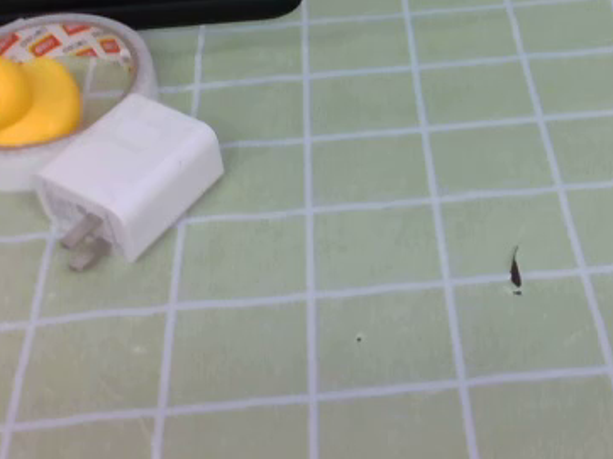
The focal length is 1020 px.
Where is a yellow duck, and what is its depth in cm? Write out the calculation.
Pixel: (12, 104)
Edge pixels: (13, 146), (18, 63)
Size in the image = √((18 − 13)² + (146 − 63)²) = 83 px
Real size ≈ 3.3 cm
Distance from the camera = focal length × real size / size in the image = 1020 × 3.3 / 83 = 40.6 cm
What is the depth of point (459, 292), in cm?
36.3
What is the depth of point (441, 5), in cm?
48.7
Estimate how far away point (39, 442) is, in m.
0.324
